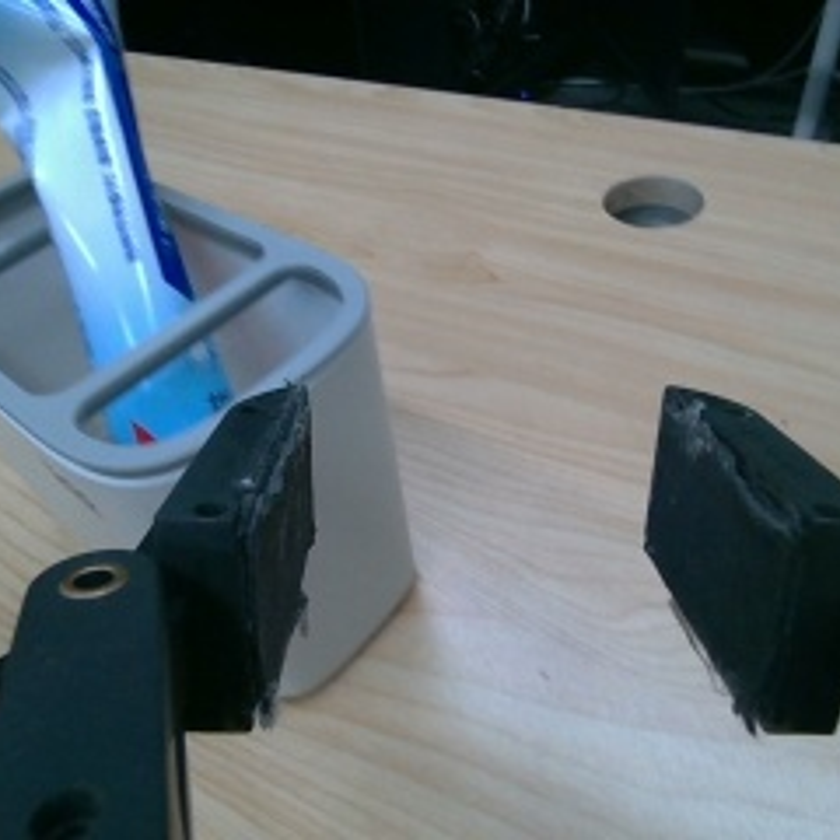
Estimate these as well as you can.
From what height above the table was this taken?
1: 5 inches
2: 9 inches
2
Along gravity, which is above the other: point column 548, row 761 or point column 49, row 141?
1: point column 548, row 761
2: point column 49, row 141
2
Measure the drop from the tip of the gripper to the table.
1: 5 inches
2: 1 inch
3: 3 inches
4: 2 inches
1
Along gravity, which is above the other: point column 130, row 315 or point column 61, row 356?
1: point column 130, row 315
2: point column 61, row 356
1
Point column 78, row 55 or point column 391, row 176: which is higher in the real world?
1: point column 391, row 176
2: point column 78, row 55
2
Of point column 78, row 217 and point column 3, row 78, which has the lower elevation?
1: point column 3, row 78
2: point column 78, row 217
2
